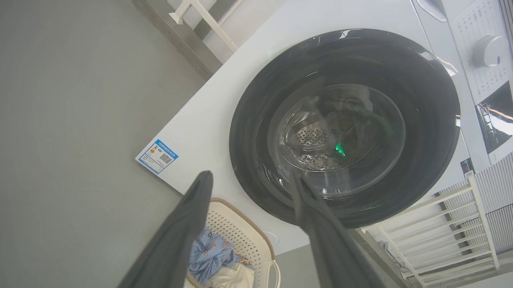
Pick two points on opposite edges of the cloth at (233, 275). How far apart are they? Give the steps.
Real size ≈ 11.2 cm
Edge pixels: (213, 275), (254, 275)
Apparent size = 254 - 213 = 41 px
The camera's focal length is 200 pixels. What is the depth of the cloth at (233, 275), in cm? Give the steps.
Depth = focal length * real size / apparent size = 200 * 11.2 / 41 = 54.6 cm
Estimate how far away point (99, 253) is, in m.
0.390
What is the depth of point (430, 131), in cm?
39.1
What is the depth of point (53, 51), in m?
0.538
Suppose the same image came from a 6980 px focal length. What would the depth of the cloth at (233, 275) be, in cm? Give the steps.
Depth = focal length * real size / apparent size = 6980 * 11.2 / 41 = 1906.7 cm
